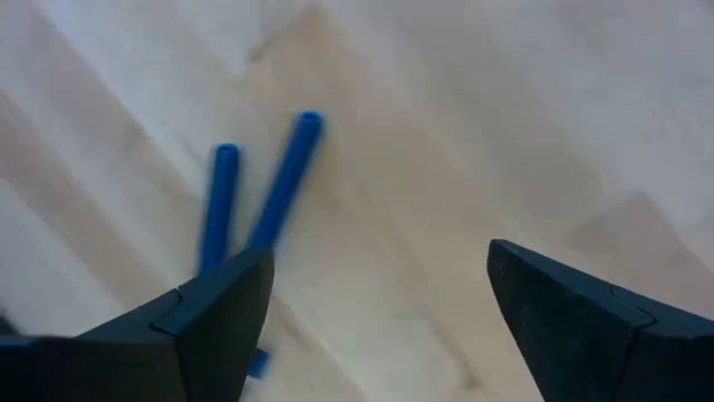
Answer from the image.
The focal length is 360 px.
Q1. Give me the range from the camera to the razor handles seen at 287,180.
A1. About 13.6 cm.

Q2. I wonder if the surface at 243,74 is further away from the camera than the surface at 237,273. Write 1 for yes and 0 for no.
A2. 1

Q3. How far into the scene is the surface at 132,258, counting from the camera?
A3. About 16.5 cm.

Q4. Could you check if the surface at 302,225 is closer to the camera than 40 cm? Write 1 for yes and 0 for no.
A4. 1

Q5. Can you measure the razor handles seen at 287,180 to the surface at 132,258?
A5. About 8.9 cm.

Q6. Would you say the surface at 472,163 lies more than 20 cm from where the camera is? Write 1 for yes and 0 for no.
A6. 0

Q7. So how far away from us is the surface at 510,219 in this picture?
A7. About 12.9 cm.

